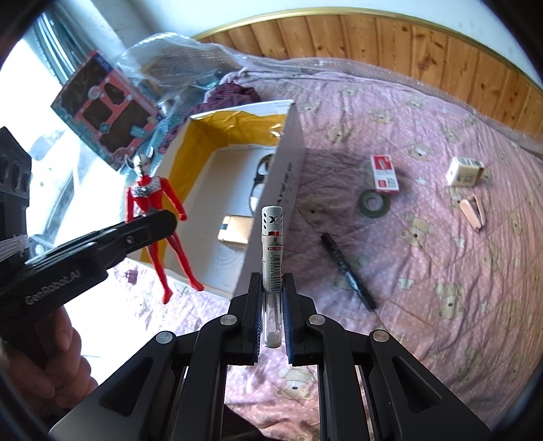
### Which has the lower depth value, point (133,235) or point (221,308)? Tell me briefly.
Point (133,235) is closer.

### distance from camera to point (354,175)? In centimeters, please. Tell me briefly.
Point (354,175) sits about 34.7cm away.

### Next: depth of point (410,322) minus depth of point (325,357). In centimeters, please. Tell me briefly.
16.4cm behind.

### Need depth of point (238,271) from the camera. In centimeters, please. Tell me briefly.
I'd say 33.9cm.

### Let me know the depth of point (311,244). In centimeters, please. Tell me briefly.
It's 32.1cm away.

